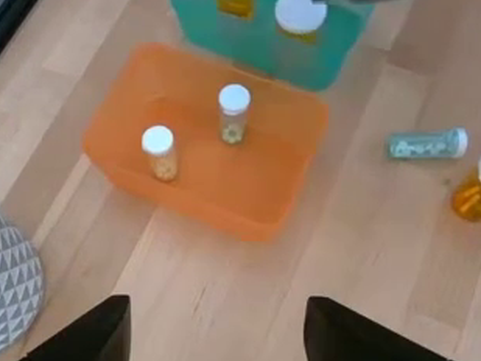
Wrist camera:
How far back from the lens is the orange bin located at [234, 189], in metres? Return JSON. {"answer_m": 0.476}
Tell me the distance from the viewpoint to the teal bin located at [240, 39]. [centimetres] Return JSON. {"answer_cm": 49.1}
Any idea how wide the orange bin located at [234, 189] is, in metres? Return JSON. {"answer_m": 0.135}
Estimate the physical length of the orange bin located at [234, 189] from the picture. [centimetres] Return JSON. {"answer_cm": 19.7}
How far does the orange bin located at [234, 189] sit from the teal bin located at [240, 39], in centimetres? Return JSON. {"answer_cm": 14.9}
